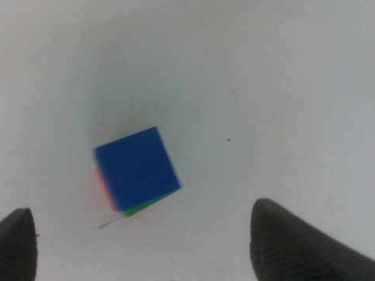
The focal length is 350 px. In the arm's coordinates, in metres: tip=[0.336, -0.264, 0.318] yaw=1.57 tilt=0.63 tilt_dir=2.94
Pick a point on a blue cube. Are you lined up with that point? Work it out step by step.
Blue cube: pixel (136, 168)
Where the gripper would land, going straight down: (109, 226)
Error right in the picture ≈ 0.013 m
Error up in the picture ≈ 0.039 m
Picture right, in the arm's axes = (cos(yaw), sin(yaw)) = (cos(1.57), sin(1.57)) = (0.001, 1.000)
Picture up, in the arm's axes = (-sin(yaw), cos(yaw)) = (-1.000, 0.001)
Move = error right × picture right + error up × picture up = 0.013 × (0.001, 1.000) + 0.039 × (-1.000, 0.001) = (-0.039, 0.013) m
Target = tip + move = (0.336, -0.264) + (-0.039, 0.013) = (0.297, -0.251) m
Length of the move = √((-0.039)² + 0.013²) = 0.041 m
Lined up (within 0.02 m)? 0.041 ≥ 0.02, so no
